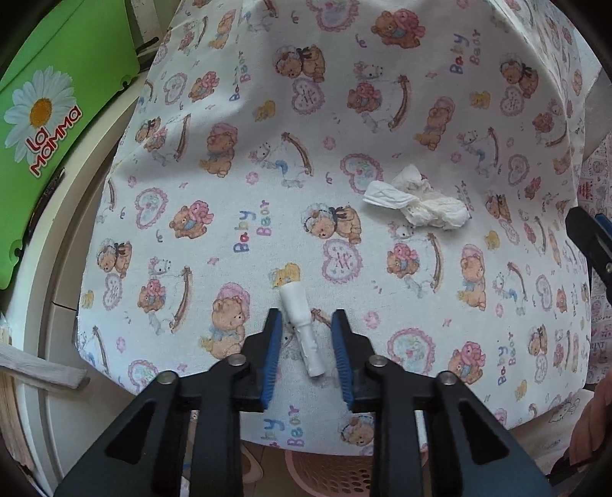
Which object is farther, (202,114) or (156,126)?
(156,126)

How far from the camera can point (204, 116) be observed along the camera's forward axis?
135 mm

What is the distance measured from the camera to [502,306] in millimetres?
128

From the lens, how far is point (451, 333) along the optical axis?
0.124 m

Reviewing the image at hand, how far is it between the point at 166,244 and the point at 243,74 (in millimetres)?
129

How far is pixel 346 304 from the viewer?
13.2 centimetres

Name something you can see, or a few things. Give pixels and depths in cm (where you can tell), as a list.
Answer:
- small white plastic tube [302, 333]: 12.0 cm
- green lidded box [57, 96]
- crumpled white tissue [417, 203]: 14.4 cm
- teddy-bear cloth [268, 172]: 16.3 cm
- pink basket [329, 474]

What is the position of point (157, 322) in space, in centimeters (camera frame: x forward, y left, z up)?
(12.4, 9.4, -4.3)

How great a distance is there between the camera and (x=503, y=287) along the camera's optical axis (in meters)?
0.133

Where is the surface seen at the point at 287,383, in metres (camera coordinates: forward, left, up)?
(0.115, 0.009, -0.070)

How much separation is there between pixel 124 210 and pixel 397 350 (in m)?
0.221

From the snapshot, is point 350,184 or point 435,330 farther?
point 350,184

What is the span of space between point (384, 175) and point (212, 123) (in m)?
0.132

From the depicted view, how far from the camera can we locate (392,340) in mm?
124

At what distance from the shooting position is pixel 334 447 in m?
0.100

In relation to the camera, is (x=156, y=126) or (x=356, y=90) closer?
(x=356, y=90)

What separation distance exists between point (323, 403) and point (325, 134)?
17.7 centimetres

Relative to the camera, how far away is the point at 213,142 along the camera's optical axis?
5.91 inches
